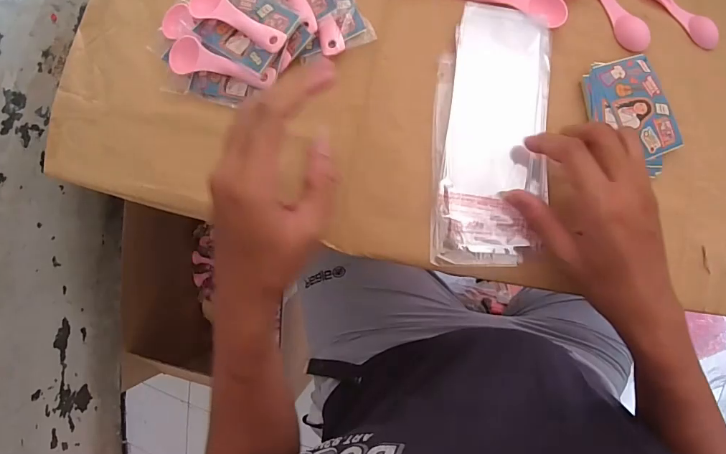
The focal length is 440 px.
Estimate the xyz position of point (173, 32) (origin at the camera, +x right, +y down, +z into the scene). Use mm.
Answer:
(-188, -183, 367)

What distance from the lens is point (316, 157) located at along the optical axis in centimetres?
27.9

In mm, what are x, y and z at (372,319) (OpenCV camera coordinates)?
(11, 119, 561)

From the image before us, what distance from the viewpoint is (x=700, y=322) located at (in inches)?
21.31

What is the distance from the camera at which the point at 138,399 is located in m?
1.464

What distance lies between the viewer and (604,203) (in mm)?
247

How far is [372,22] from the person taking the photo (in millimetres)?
363

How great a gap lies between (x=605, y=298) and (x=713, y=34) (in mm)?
303

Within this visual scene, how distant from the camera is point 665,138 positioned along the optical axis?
0.307m

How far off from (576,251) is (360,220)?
177 millimetres

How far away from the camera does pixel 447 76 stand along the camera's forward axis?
34.1 centimetres

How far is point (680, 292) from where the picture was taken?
31.7cm

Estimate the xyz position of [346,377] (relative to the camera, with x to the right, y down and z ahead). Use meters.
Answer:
(-0.024, 0.184, 0.522)

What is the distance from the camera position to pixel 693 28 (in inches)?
12.11

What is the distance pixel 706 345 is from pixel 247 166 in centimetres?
71.7

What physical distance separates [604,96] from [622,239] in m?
0.146
